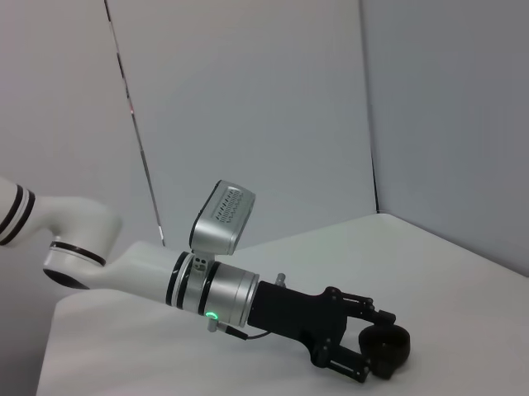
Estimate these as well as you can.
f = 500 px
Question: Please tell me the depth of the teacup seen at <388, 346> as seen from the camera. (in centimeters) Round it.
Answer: 49

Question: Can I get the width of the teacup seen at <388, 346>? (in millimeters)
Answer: 46

